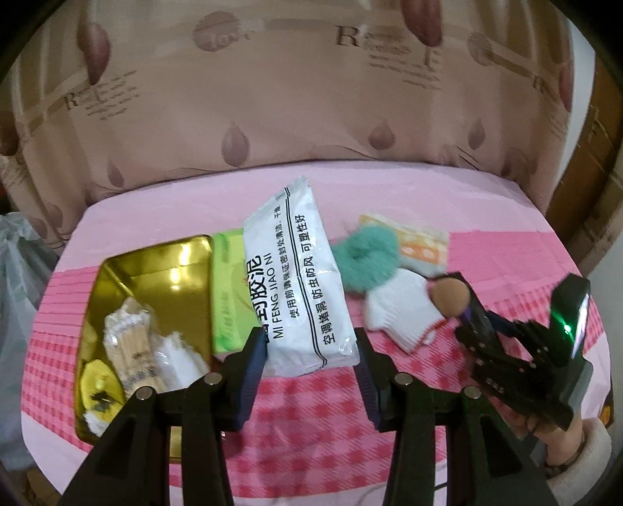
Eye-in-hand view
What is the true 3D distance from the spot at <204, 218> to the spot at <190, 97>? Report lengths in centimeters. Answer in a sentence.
The direct distance between the spot at <204, 218> and the spot at <190, 97> works out to 21.7 centimeters.

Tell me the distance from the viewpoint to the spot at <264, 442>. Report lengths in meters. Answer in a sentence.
Seen from the camera, the spot at <264, 442> lies at a depth of 0.167 meters.

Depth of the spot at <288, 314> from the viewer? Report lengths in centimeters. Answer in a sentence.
The spot at <288, 314> has a depth from the camera of 11.6 centimeters.

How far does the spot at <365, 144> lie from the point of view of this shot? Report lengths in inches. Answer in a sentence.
Seen from the camera, the spot at <365, 144> lies at a depth of 16.2 inches.

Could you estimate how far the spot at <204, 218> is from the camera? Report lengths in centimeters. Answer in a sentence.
The estimated depth of the spot at <204, 218> from the camera is 34.2 centimeters.

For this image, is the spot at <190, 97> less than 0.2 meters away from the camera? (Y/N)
N.

